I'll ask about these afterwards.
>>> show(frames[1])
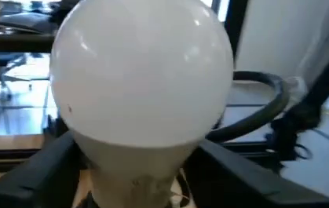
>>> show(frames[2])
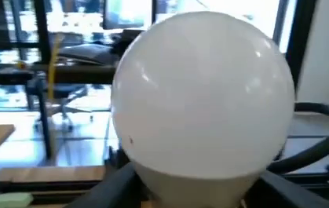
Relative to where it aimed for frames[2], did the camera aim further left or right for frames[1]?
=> right
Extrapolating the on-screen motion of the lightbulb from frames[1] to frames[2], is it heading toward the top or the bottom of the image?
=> the bottom
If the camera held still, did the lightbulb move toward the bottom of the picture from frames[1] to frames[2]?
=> yes
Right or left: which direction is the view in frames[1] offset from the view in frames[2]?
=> right
